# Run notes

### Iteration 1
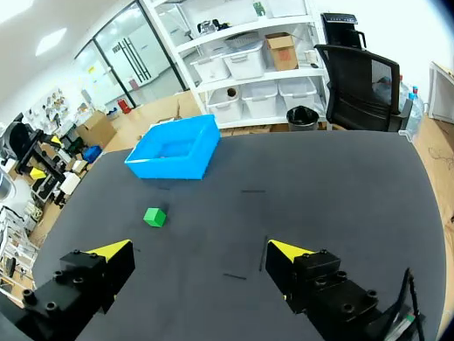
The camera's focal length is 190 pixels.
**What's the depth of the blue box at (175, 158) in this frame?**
The blue box at (175, 158) sits about 38 cm away.

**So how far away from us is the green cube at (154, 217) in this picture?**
Maybe 34 cm.

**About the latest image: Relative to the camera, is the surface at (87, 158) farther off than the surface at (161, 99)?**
No


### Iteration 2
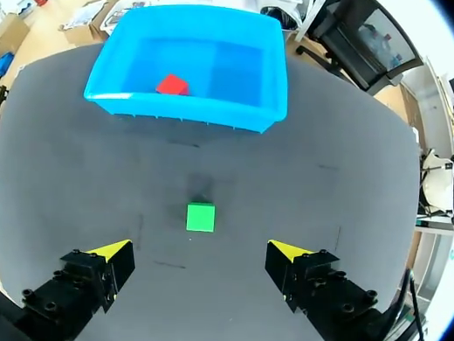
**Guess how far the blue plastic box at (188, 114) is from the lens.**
Around 20 cm.

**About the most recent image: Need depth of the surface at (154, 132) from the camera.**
It's about 22 cm away.

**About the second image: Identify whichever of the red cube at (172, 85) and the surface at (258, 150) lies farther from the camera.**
The surface at (258, 150) sits farther back.

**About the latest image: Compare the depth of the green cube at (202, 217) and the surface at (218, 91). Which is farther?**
The surface at (218, 91) is the farther one.

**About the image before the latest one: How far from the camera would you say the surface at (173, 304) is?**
Approximately 23 cm.

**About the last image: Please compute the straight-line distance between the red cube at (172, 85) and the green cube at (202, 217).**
Around 16 cm, point to point.

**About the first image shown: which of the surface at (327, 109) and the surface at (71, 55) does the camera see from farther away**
The surface at (71, 55) is deeper.

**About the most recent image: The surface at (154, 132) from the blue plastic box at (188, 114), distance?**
5 cm

